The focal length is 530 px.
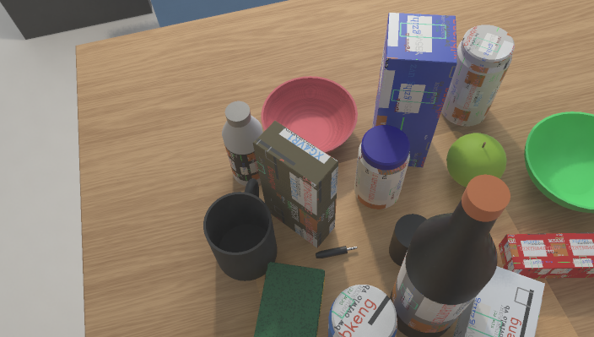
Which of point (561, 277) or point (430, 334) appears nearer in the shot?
point (430, 334)

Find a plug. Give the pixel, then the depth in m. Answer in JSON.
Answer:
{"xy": [333, 252], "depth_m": 0.675}

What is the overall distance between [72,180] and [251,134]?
1.406 meters

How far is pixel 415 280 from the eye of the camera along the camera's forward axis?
1.627ft

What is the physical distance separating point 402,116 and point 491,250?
236 mm

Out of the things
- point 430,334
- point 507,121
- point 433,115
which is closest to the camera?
point 430,334

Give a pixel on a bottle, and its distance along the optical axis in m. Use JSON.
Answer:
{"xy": [241, 141], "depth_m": 0.648}

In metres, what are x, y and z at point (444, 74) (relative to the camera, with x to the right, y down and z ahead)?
(0.158, -0.100, 0.574)

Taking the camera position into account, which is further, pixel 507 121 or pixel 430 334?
pixel 507 121

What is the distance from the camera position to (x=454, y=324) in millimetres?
634

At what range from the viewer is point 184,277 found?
67.5 centimetres

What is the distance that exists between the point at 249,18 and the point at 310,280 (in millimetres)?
486

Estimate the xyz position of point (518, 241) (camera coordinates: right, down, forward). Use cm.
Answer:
(26.5, 8.8, 64.6)

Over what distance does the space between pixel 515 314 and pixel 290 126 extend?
15.29 inches

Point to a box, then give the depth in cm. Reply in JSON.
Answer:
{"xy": [297, 182], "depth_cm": 57.0}

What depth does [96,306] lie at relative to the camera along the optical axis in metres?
0.660

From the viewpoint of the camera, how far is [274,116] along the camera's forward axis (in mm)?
772

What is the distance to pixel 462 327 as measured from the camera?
0.581 metres

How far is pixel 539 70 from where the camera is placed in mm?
821

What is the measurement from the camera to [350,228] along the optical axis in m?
0.701
